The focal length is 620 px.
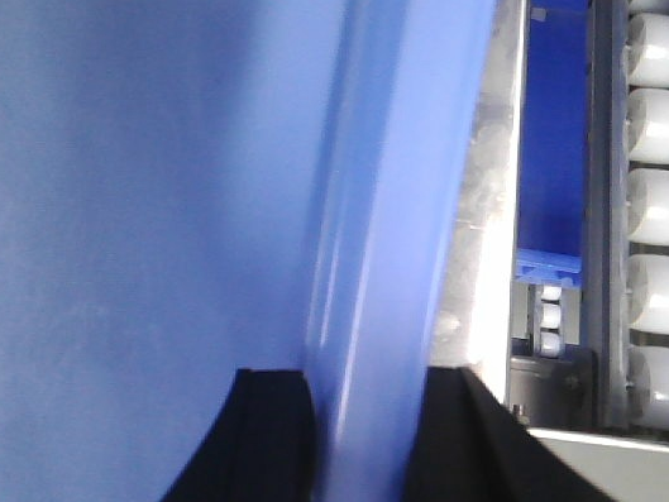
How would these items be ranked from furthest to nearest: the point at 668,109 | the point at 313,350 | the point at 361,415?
the point at 668,109, the point at 313,350, the point at 361,415

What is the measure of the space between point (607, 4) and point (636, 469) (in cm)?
20.0

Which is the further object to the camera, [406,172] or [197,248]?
[197,248]

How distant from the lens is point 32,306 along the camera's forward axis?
0.601ft

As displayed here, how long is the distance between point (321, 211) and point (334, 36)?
2.25 inches

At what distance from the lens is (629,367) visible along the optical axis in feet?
0.783

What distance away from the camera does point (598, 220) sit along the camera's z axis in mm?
258

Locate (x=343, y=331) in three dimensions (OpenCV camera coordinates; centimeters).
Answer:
(0.1, 1.3, 10.1)

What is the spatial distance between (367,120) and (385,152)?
0.015 metres

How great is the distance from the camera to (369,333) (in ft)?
0.319

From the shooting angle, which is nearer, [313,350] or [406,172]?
[406,172]

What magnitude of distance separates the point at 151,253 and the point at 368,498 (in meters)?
0.113

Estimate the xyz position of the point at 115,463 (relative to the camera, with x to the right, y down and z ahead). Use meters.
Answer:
(-0.062, 0.061, 0.182)

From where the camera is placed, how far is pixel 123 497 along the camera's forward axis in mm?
182

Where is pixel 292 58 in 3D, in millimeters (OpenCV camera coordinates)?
(-13, -61, 197)

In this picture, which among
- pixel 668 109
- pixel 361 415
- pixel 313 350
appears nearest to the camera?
pixel 361 415

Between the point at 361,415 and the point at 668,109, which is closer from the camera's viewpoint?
the point at 361,415

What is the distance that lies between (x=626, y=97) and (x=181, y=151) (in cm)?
18.6

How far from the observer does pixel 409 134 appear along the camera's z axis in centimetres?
9.8

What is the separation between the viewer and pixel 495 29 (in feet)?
0.763

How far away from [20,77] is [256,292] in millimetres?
96

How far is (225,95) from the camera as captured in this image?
193mm

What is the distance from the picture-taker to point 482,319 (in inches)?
8.47
